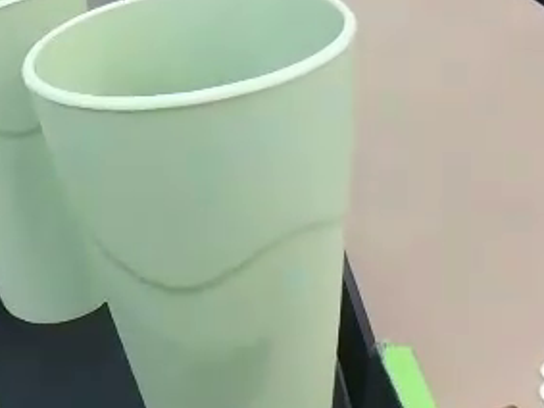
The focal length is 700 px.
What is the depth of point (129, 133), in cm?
14.8
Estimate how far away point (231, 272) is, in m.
0.17
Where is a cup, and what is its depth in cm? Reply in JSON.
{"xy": [195, 102], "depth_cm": 14.2}
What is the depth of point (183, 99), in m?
0.14
